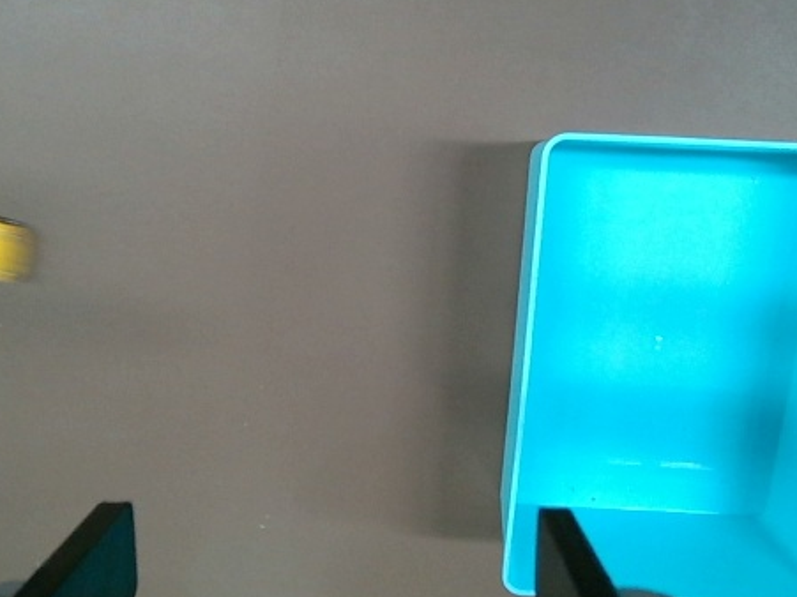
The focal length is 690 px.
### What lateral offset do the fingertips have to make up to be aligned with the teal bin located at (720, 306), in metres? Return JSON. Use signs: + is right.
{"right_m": 0.268}

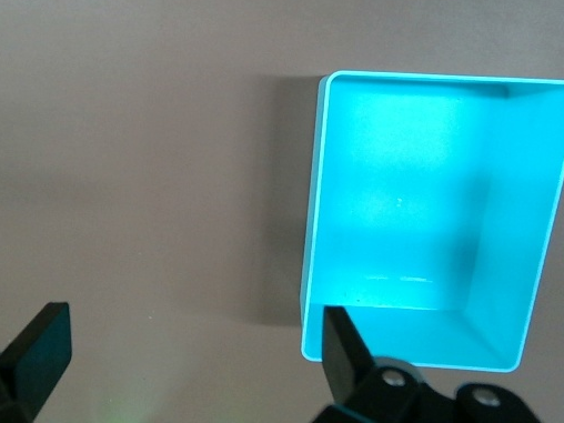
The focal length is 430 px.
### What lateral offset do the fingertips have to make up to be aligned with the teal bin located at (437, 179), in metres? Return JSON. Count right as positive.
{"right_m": 0.268}

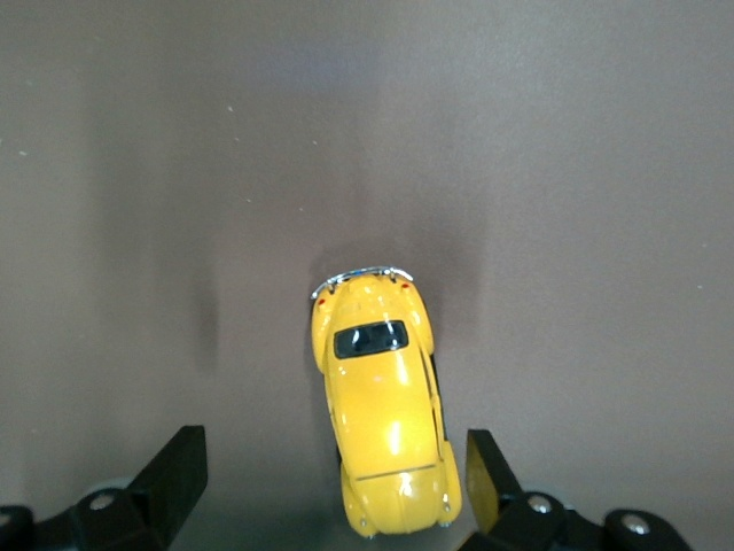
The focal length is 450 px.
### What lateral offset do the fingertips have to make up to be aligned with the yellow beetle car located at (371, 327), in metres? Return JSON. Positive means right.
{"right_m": 0.011}

